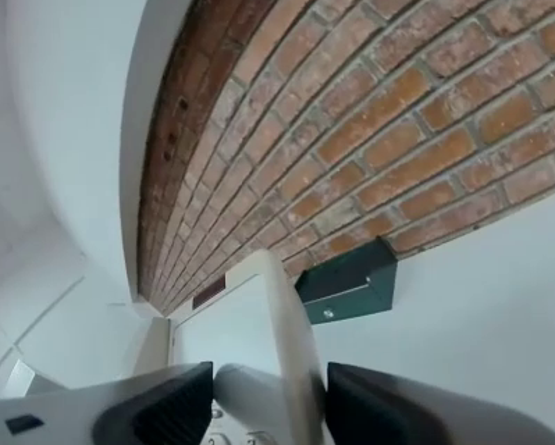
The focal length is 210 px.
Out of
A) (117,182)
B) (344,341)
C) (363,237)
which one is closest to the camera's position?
(344,341)

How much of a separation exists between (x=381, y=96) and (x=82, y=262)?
3.192 meters

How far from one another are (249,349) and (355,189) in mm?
391

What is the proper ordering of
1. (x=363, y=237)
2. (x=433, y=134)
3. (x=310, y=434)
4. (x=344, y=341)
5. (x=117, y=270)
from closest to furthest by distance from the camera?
(x=310, y=434), (x=433, y=134), (x=344, y=341), (x=363, y=237), (x=117, y=270)

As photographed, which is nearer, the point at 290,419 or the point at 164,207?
the point at 290,419

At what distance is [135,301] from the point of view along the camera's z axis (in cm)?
220.7

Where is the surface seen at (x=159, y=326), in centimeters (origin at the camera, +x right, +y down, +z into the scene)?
(-8.2, 6.9, 12.0)

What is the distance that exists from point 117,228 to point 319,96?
0.974 metres

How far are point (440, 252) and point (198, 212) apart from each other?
698mm

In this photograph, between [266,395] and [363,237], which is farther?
[363,237]

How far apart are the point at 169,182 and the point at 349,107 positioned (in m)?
0.625

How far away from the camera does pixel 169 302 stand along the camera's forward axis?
64.70 inches

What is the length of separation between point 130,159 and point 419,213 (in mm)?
758

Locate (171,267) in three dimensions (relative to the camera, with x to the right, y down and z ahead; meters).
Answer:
(-0.624, 0.250, 1.132)

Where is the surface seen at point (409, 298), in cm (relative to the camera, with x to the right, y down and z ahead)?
(23.8, 12.6, 32.6)

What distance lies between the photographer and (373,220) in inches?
16.75

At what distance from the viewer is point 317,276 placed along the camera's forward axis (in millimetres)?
512

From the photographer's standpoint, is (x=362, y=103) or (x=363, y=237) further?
(x=363, y=237)

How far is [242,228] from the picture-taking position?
0.642m

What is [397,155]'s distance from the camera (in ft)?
1.138

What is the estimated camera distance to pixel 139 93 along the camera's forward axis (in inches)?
16.36

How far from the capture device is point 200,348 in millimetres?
101

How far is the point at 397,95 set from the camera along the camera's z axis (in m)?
0.302
